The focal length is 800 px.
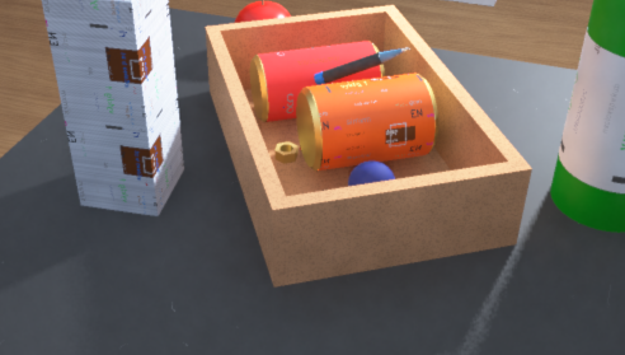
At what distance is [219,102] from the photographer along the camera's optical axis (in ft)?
2.547

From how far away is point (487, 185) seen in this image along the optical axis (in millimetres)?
607

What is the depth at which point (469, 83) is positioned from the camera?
860 millimetres

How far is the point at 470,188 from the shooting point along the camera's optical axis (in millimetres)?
605

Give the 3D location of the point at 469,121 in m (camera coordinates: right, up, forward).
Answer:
(0.131, 0.047, 0.674)

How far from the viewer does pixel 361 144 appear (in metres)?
0.679

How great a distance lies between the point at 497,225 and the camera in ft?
2.087

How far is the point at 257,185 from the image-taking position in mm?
617

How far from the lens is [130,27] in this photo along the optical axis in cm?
56.9

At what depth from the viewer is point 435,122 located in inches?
27.17

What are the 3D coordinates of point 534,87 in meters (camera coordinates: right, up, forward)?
(0.234, 0.096, 0.855)

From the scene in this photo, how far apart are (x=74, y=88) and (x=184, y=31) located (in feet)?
1.181

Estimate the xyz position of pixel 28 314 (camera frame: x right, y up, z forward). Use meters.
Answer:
(-0.208, -0.100, 0.583)
